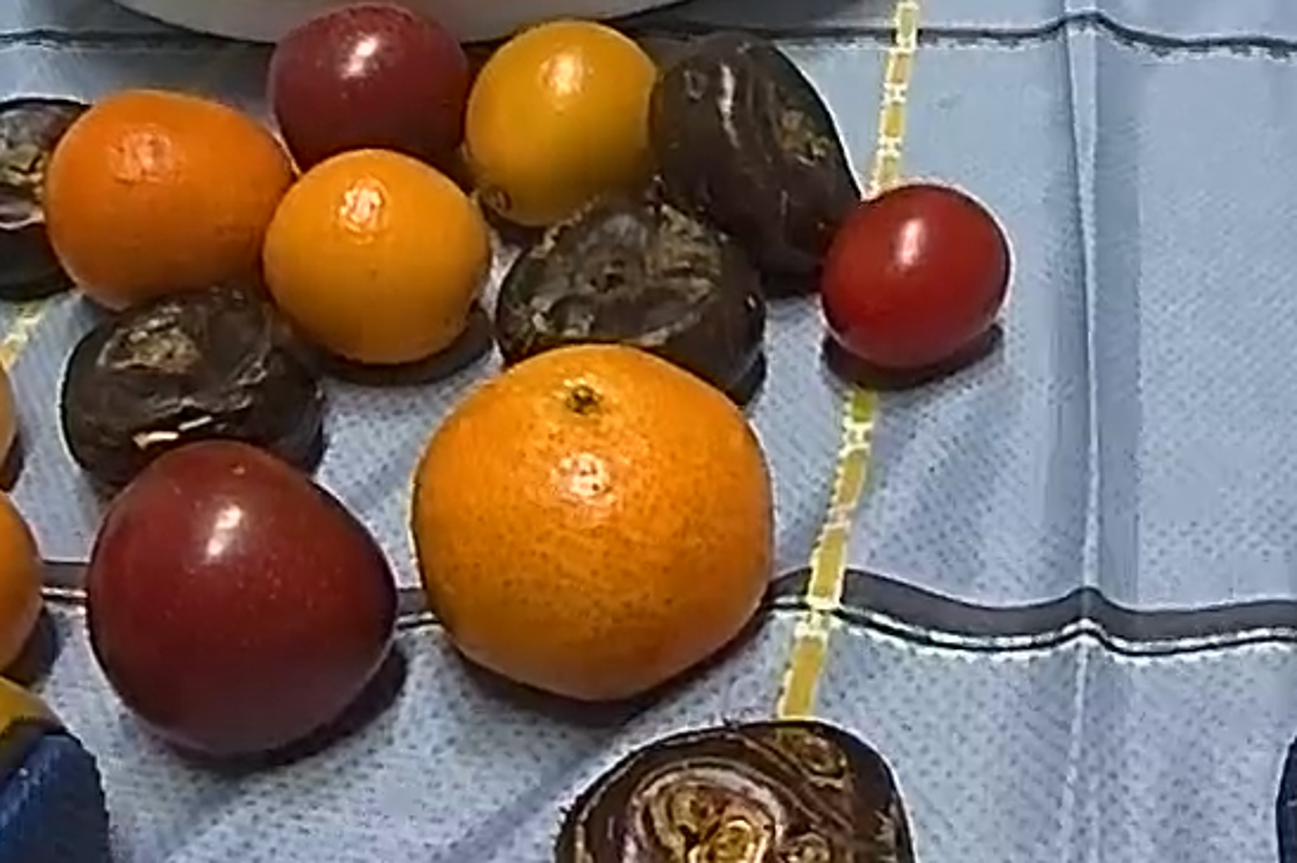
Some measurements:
Hit the fruits from its right side, as seen in the image: would it move toward the picture's middle?
Answer: No.
A puck slides from the fruits horizontally toward the right border of the image. Will it go over the image's central vertical line?
Answer: Yes.
